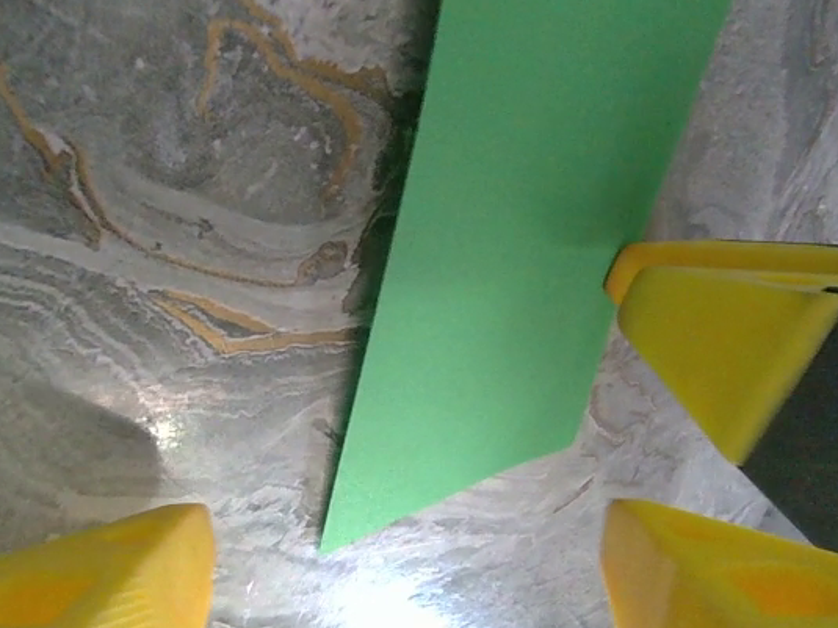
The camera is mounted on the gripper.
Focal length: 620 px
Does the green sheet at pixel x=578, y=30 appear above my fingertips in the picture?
Yep

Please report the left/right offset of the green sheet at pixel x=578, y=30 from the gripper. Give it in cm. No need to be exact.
3 to the right

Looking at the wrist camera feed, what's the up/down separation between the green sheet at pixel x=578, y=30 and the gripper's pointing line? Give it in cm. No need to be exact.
7 up

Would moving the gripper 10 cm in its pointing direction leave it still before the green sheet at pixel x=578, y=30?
Nope

